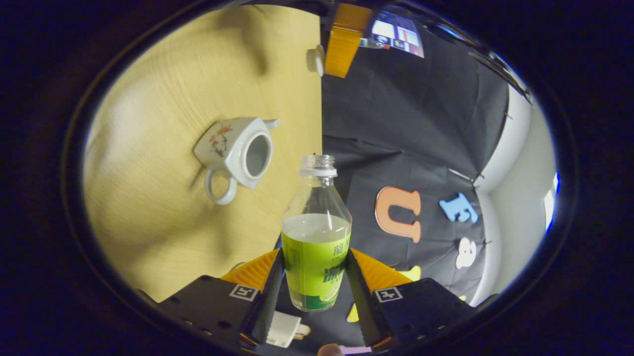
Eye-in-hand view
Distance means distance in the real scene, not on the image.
The distance of the point at x=319, y=222 from the point at x=449, y=233 is about 1081mm.
The distance between the camera and the point at x=319, y=222 comes out to 116mm.
The picture puts the point at x=342, y=100 at a depth of 845mm.
Relative to the camera, the point at x=424, y=114 sits at a depth of 789mm.
